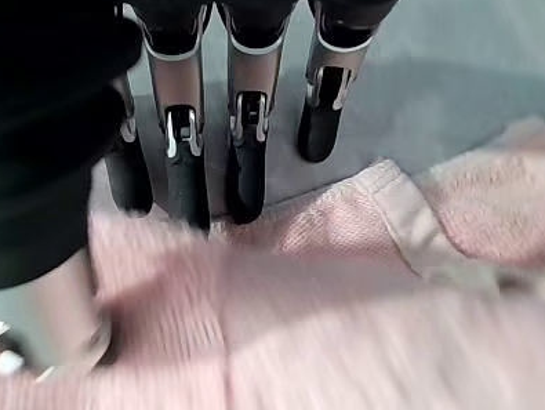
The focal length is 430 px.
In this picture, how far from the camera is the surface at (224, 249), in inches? 4.1 inches
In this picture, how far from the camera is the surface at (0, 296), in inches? 2.9 inches
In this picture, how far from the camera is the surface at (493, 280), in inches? 5.0 inches
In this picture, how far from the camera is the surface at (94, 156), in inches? 3.0 inches
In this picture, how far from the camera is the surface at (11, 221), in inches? 2.4 inches
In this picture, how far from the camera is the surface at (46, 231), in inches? 2.5 inches
